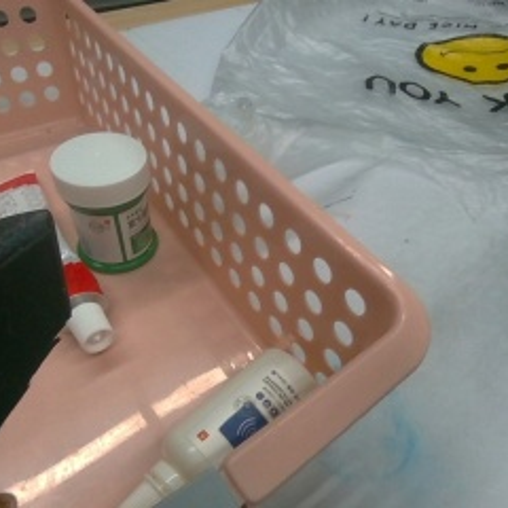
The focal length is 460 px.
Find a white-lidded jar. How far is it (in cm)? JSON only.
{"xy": [98, 164], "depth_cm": 19.4}
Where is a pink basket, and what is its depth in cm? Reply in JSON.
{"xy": [259, 280], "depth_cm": 18.1}
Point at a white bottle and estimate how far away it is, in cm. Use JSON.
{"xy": [263, 390], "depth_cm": 15.5}
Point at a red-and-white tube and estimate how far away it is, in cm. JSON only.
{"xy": [13, 195], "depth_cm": 23.8}
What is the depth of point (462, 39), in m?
0.456
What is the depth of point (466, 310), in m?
0.226
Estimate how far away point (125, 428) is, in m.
0.173
